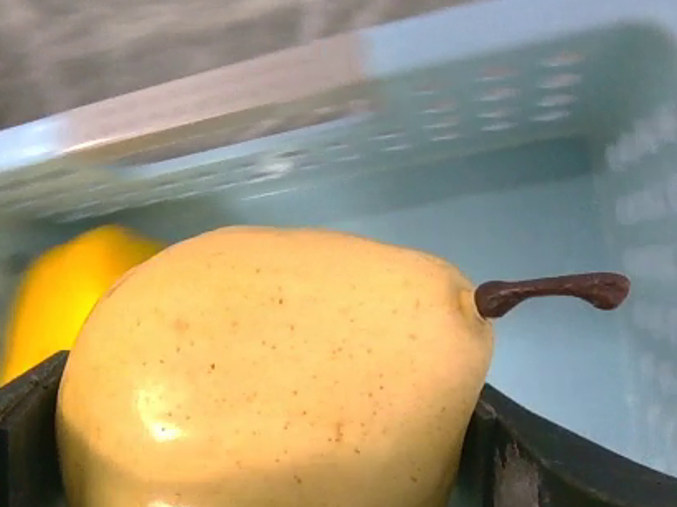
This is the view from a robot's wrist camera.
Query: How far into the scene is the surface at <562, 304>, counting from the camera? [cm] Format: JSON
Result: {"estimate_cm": 21.0}
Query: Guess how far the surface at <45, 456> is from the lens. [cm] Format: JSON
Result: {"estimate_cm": 10.9}
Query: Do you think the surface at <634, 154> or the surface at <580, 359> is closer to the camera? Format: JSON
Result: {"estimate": "surface at <634, 154>"}
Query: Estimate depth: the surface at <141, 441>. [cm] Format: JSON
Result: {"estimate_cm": 9.3}
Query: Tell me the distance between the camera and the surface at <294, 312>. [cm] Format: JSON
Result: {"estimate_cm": 10.0}
